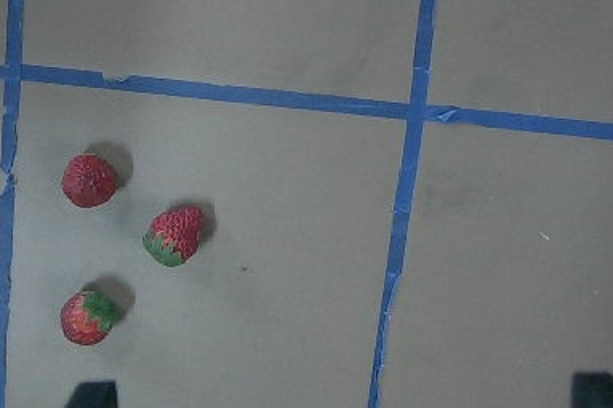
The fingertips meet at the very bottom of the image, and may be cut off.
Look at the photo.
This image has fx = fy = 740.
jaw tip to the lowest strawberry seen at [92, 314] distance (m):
0.312
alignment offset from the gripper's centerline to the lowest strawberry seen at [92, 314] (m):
left 0.129; down 0.082
